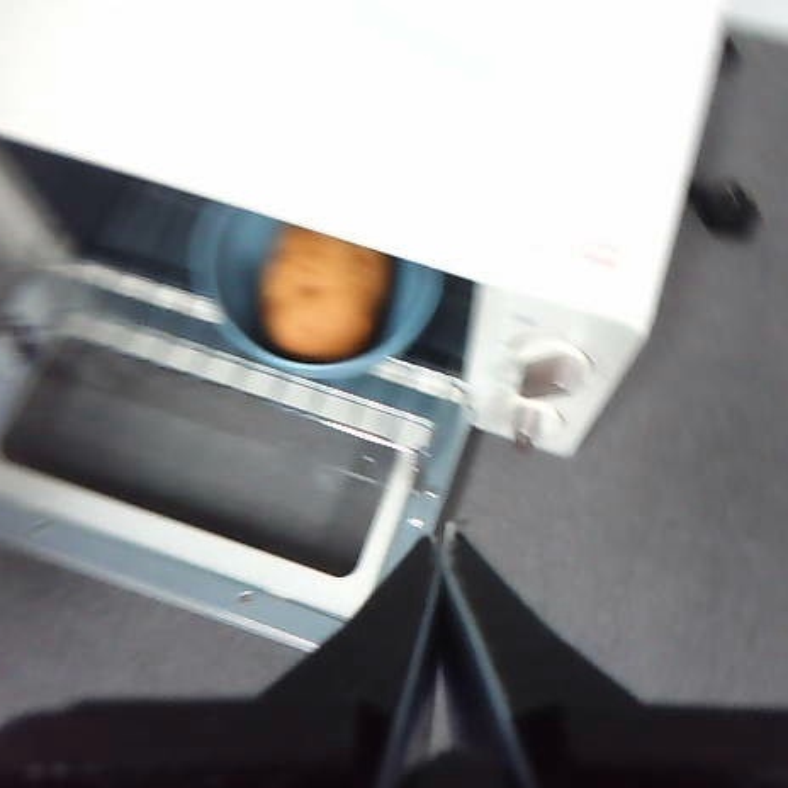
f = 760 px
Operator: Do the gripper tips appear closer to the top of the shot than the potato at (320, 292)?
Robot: no
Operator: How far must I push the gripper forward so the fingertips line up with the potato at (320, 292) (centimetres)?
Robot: 26.5
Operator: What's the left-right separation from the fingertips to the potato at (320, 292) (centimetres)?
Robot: 6.4 to the left
